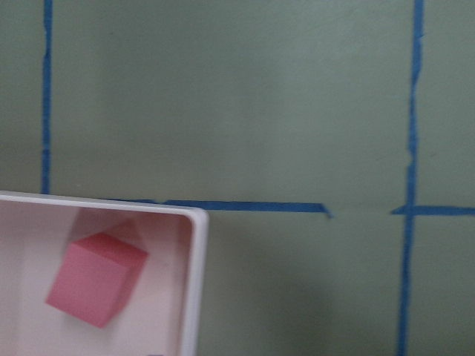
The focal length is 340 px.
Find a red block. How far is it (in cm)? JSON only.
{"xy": [101, 267], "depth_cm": 31.6}
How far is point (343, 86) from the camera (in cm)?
36.1
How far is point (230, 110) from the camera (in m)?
0.37
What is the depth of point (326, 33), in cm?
36.1
